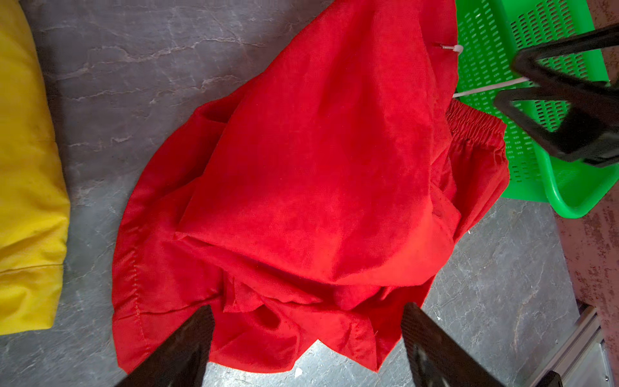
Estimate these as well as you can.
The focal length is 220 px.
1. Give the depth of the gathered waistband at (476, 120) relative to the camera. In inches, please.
It's 10.6 in away.
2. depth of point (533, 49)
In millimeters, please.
Roughly 169 mm.
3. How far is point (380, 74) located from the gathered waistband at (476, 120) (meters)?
The distance is about 0.180 m.
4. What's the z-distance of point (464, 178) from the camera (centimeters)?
The camera is 26.8 cm from point (464, 178).
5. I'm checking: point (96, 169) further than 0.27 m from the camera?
No.
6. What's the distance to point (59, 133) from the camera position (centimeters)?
Looks like 18.3 cm.
